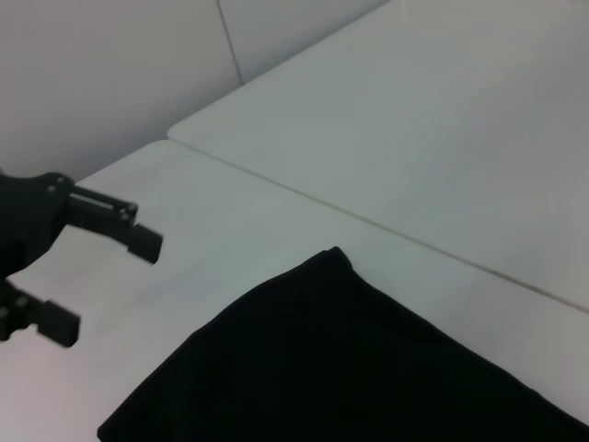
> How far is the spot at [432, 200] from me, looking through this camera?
22.1 inches
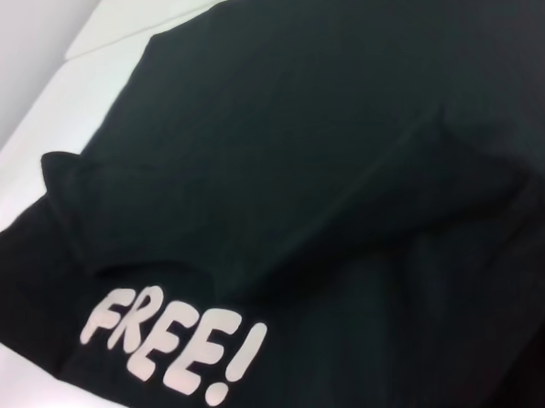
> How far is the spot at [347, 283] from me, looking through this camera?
11.5 inches
